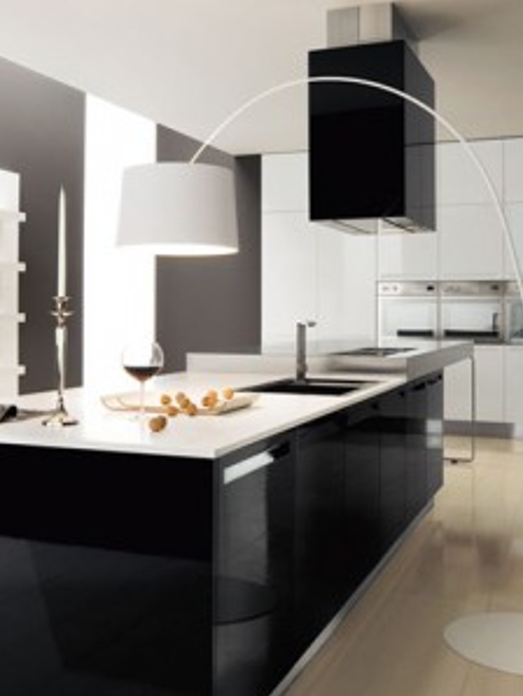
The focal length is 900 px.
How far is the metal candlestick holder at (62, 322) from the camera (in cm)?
238.1
